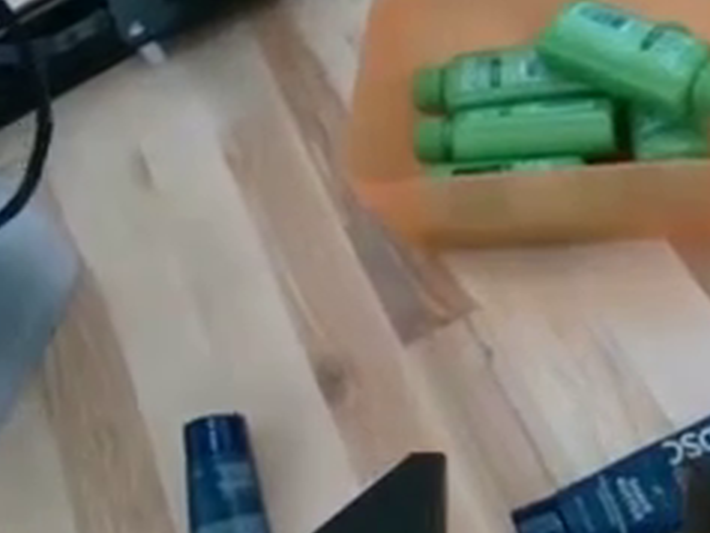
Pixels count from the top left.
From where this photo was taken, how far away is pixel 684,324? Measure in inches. 16.3
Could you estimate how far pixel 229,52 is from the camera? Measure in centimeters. 61.9
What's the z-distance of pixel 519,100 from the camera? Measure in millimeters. 480
